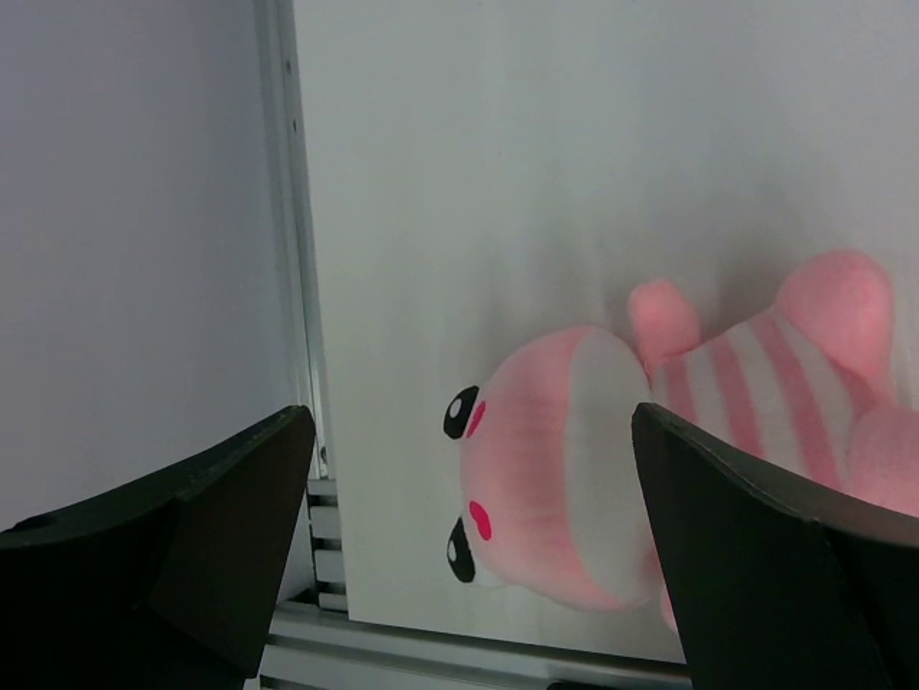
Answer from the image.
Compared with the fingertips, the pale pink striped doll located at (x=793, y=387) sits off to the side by 10.8cm right.
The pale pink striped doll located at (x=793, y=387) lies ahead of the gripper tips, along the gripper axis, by 2.9cm.
